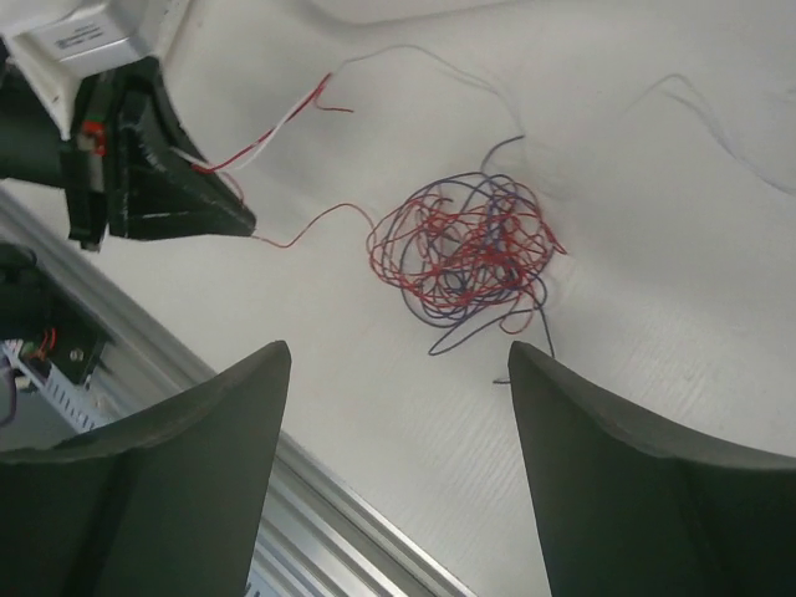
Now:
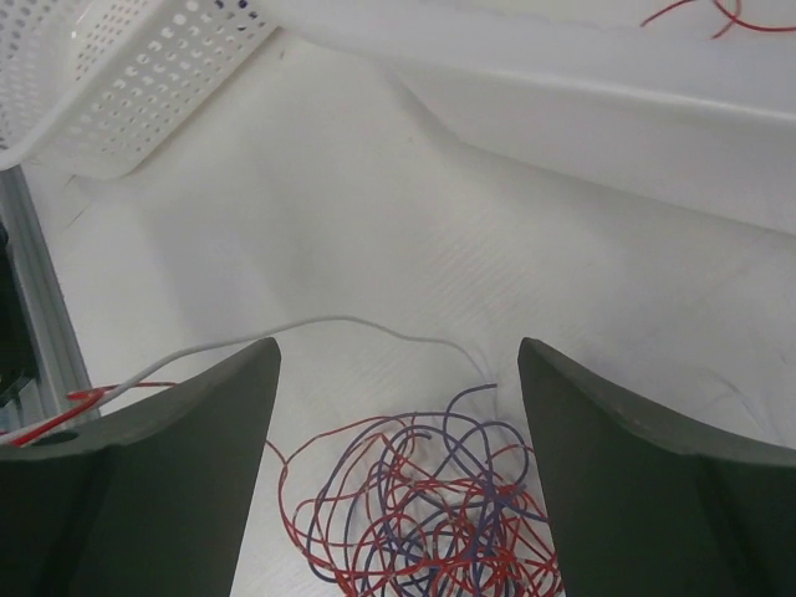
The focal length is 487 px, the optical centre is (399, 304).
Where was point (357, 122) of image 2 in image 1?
[278, 48]
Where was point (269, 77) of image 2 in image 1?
[199, 45]
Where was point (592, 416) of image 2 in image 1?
on the gripper
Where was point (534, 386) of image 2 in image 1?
on the gripper
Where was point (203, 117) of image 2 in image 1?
hidden
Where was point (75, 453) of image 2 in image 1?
on the gripper
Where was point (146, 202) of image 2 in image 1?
hidden
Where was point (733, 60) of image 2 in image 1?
out of view
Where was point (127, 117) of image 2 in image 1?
hidden
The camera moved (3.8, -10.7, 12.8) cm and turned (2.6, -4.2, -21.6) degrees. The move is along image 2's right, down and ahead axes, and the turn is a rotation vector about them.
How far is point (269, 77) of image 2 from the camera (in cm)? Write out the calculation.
Same point in image 1: (199, 45)
Lens distortion: small
Corrected for the turn = (199, 45) rotated by (-2.6, 4.2, 21.6) degrees = (342, 31)
Parallax in x = 342 − 269 = 73 px
Pixels from centre = 342 − 399 = -57 px
Depth = (focal length × move right − pixels from centre × move ahead) / parallax = (487 × 3.8 − (-57) × 12.8) / 73 = (1850.6 − (-729.6)) / 73 = 2580.2 / 73 = 35.3 cm
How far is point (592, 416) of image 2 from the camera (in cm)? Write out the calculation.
Same point in image 1: it moves with the camera, so can't triangulate
Depth ≈ 9.6 cm
